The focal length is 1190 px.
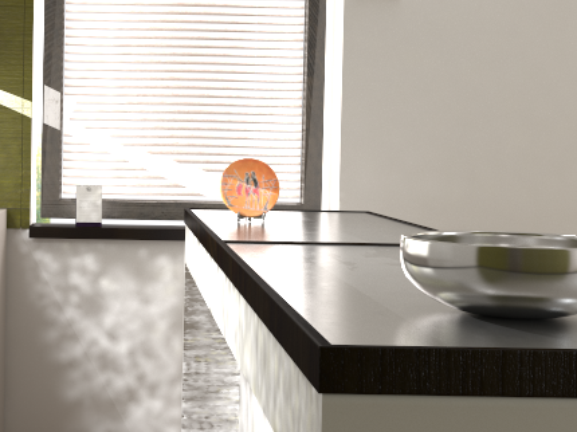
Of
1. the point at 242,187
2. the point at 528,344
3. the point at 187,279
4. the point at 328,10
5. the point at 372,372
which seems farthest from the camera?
the point at 328,10

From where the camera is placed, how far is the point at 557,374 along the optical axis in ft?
4.56

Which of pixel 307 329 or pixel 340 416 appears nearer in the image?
pixel 340 416

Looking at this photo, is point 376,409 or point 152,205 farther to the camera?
point 152,205

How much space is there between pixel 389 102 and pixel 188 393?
146 cm

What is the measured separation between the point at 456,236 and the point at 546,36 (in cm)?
328

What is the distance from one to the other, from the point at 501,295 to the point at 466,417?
25 cm

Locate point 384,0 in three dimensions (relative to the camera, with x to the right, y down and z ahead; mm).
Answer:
(380, -863, 4839)

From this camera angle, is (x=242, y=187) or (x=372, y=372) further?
(x=242, y=187)

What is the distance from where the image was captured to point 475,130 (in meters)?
4.92

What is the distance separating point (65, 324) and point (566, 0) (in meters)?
2.41

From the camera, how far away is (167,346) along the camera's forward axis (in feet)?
16.1

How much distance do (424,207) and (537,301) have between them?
3.33 meters

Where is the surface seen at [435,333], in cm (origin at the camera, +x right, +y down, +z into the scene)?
(18, 14, 151)

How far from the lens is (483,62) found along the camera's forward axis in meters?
4.90

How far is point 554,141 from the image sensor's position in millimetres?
4965

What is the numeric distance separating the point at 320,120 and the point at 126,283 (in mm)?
1075

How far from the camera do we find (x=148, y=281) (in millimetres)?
4885

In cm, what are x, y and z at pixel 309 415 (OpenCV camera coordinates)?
(2, 24, 145)

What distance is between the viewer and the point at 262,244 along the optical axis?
2778mm

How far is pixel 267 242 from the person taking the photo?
281cm

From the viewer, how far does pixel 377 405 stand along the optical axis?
137 centimetres

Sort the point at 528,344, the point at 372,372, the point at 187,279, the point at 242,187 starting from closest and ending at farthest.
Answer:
the point at 372,372 < the point at 528,344 < the point at 242,187 < the point at 187,279
